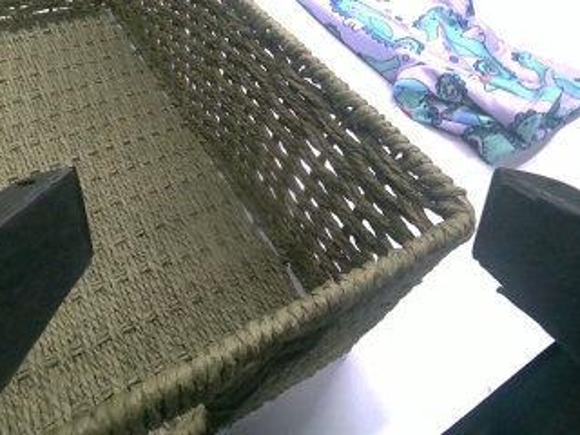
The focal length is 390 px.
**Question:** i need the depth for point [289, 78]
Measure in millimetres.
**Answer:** 162 mm.

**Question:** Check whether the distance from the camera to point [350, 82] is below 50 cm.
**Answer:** Yes.

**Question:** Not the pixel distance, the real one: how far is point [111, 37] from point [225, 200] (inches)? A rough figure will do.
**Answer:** 8 in.

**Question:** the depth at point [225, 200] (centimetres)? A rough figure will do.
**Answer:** 25 cm.

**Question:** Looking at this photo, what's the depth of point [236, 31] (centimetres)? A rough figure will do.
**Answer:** 19 cm.

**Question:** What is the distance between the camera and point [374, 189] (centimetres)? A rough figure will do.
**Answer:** 14 cm.

